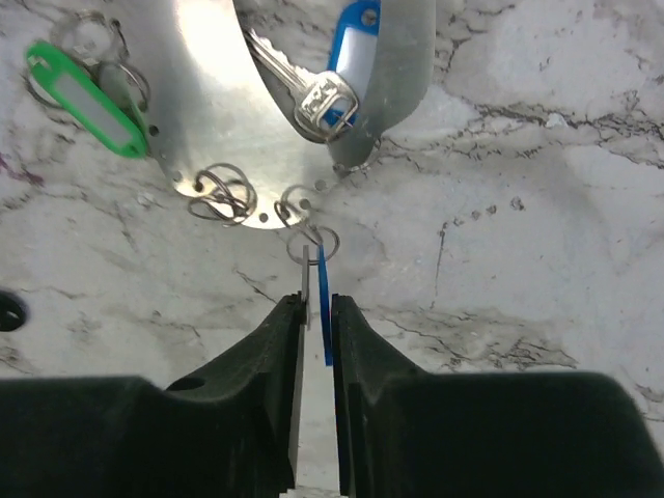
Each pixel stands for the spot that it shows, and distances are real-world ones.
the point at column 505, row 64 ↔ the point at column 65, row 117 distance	18 centimeters
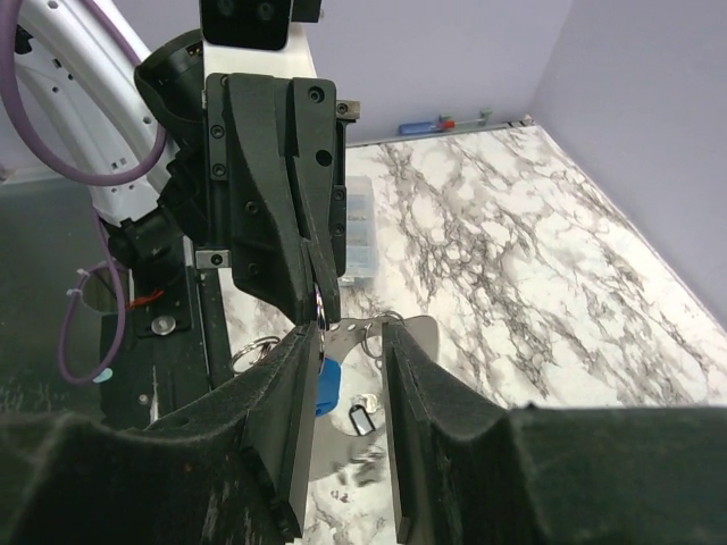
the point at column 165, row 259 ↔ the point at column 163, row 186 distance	26 centimeters
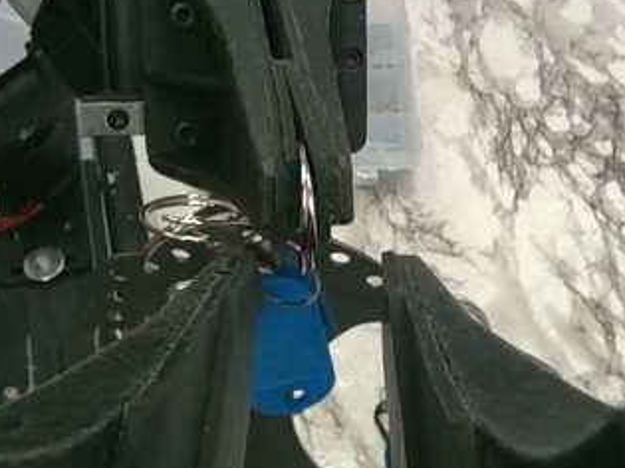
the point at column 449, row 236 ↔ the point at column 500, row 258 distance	4 centimeters
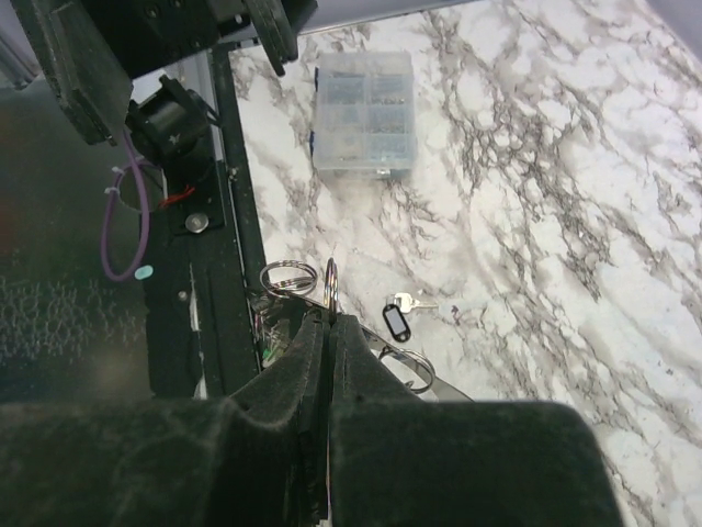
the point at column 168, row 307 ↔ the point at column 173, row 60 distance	41 centimeters
